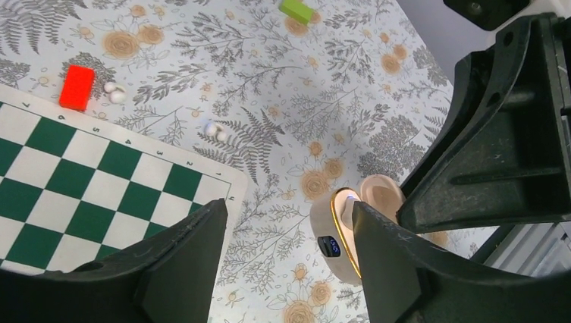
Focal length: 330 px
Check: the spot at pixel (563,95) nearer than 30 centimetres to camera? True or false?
true
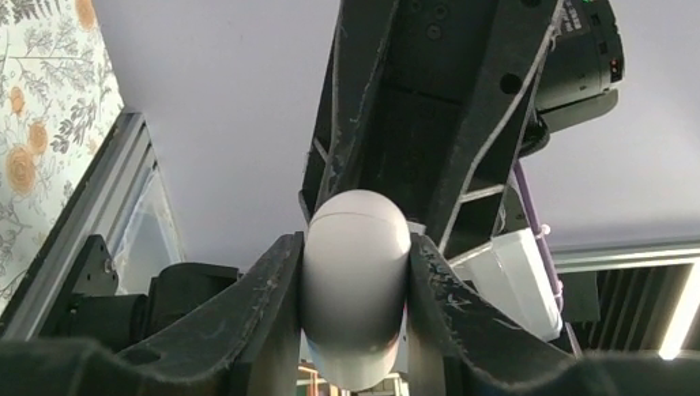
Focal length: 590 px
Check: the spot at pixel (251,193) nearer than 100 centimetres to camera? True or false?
true
